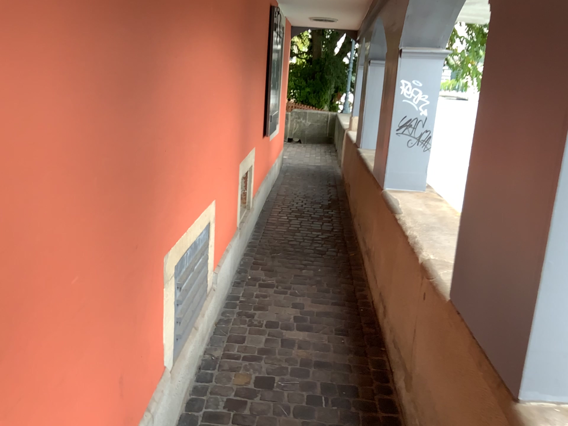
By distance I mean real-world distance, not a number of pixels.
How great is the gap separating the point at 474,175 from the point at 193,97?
1.12 meters

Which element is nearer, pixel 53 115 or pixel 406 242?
pixel 53 115

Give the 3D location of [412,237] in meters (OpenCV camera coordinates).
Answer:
(0.65, 0.12, 2.31)

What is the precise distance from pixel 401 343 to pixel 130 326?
4.29 feet

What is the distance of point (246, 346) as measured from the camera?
101 inches

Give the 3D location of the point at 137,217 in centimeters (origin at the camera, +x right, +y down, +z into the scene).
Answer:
(-42, 1, 141)

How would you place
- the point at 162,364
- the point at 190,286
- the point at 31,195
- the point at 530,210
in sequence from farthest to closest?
the point at 190,286, the point at 162,364, the point at 530,210, the point at 31,195

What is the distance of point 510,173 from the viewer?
1176mm

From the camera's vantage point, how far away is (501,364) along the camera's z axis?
3.92ft

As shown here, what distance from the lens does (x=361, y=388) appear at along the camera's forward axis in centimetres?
230

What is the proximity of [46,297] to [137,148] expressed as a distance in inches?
22.3

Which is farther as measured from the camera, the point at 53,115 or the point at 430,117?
the point at 430,117

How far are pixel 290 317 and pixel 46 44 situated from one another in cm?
233

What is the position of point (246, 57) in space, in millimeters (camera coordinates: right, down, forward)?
(-235, -1107, 3365)

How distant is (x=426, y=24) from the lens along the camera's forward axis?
2881mm

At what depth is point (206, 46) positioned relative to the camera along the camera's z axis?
2.08m

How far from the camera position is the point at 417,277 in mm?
1998

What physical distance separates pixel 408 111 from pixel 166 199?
80.0 inches

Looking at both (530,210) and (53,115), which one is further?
(530,210)

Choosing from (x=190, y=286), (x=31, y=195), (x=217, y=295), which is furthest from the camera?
(x=217, y=295)

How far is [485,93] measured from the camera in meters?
1.39

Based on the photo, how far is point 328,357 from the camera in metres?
2.53

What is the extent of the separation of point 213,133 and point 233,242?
152 centimetres
